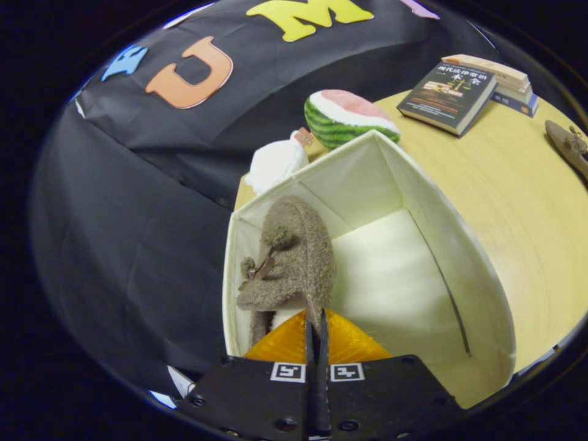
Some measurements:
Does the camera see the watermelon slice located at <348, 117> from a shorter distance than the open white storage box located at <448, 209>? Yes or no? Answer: No.
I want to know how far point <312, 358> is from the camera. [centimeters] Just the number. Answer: 7.2
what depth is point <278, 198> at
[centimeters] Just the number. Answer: 22.4
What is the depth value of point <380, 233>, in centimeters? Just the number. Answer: 26.3
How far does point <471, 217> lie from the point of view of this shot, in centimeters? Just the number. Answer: 18.9
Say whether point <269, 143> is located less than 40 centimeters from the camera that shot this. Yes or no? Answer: No.
